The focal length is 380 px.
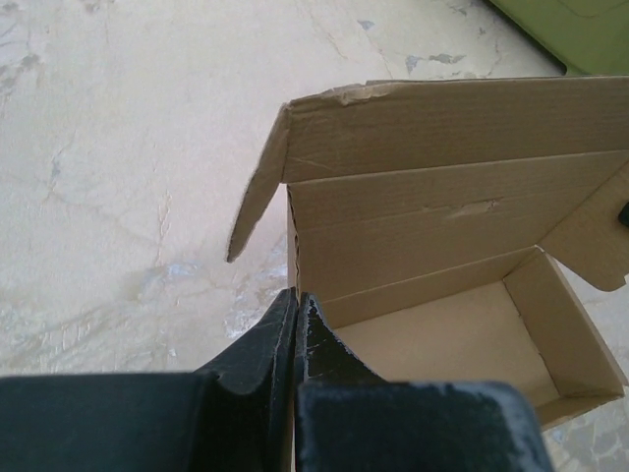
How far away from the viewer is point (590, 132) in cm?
15.2

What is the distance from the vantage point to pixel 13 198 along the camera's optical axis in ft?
0.92

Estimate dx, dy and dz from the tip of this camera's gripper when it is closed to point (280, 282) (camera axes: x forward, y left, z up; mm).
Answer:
(126, 21, -7)

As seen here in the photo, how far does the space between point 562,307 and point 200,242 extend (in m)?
0.25

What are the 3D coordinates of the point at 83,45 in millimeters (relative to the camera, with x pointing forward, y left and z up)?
(356, 224, 182)

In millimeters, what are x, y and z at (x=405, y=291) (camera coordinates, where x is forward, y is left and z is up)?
(242, -53, -33)

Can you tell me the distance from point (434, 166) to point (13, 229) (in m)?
0.29

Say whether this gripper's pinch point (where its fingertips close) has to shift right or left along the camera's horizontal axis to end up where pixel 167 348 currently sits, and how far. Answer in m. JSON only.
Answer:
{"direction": "left", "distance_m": 0.091}

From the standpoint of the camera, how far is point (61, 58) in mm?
346

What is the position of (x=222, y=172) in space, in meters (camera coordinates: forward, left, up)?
(0.310, 0.080, 0.054)

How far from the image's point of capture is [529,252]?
24.7 centimetres

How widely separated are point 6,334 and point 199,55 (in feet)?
0.92

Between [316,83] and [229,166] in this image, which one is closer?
[229,166]

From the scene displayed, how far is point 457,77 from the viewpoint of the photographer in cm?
39.0

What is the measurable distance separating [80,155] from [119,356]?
16.7 centimetres

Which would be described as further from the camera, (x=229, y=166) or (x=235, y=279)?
(x=229, y=166)

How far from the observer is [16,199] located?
282 millimetres

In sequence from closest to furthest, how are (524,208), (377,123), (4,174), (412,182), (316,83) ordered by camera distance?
1. (377,123)
2. (412,182)
3. (524,208)
4. (4,174)
5. (316,83)

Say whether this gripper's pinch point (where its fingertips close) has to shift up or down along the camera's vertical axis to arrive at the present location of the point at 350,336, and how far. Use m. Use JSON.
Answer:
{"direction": "down", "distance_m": 0.041}

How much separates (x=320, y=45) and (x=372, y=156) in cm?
31.0

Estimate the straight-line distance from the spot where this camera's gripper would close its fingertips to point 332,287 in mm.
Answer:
59

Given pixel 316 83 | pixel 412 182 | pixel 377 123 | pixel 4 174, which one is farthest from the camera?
pixel 316 83

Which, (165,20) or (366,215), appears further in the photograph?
(165,20)

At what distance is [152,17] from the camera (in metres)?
0.38

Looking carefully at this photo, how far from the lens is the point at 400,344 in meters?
0.26

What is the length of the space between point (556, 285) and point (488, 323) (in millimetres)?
52

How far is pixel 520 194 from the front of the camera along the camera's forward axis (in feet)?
0.59
